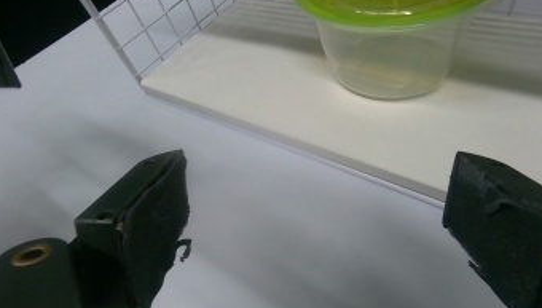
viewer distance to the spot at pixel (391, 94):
8.0 in
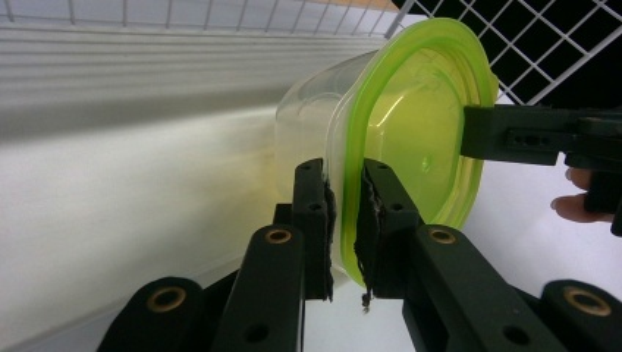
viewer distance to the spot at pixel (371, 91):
3.9 in
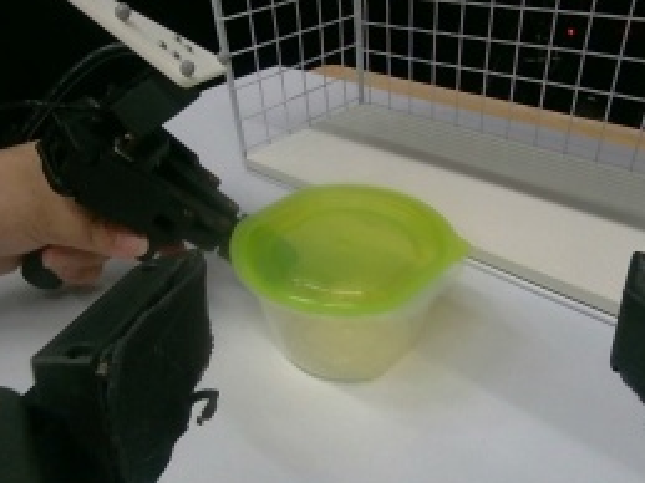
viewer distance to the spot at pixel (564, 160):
16.2 in
